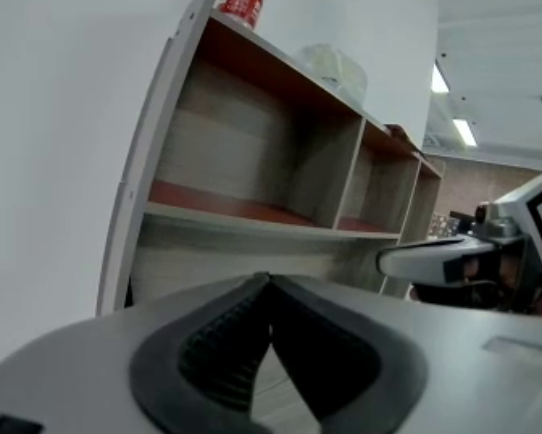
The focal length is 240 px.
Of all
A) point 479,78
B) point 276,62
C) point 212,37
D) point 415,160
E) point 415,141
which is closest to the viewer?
point 212,37

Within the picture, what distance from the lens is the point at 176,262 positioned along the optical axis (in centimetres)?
41.7

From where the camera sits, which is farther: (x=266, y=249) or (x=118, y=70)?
(x=266, y=249)

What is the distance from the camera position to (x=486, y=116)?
10.028 ft

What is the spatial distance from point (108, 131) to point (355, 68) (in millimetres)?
425

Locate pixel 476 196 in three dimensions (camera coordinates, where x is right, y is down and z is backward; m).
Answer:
(4.434, -0.216, -4.441)

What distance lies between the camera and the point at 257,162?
1.455 ft

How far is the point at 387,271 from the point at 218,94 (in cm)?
34.6

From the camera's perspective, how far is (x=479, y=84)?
2343 millimetres

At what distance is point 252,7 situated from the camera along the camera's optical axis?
0.251m

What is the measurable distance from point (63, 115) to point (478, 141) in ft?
20.274

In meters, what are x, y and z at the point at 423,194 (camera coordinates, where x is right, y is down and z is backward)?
(0.543, -0.059, -0.798)

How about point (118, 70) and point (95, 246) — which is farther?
point (95, 246)

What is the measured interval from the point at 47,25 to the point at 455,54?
340.0cm

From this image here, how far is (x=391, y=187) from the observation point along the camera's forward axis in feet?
2.115

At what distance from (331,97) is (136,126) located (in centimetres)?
29.7

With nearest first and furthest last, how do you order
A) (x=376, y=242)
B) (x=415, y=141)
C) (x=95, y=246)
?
(x=95, y=246)
(x=376, y=242)
(x=415, y=141)

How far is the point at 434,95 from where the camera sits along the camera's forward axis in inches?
121.86

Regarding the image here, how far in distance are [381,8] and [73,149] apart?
0.847 m

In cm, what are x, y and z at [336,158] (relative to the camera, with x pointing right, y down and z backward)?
(12.0, -10.2, -42.5)

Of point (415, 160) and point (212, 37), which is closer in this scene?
point (212, 37)

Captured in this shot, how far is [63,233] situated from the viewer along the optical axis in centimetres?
29.0

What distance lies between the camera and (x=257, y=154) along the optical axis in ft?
1.436
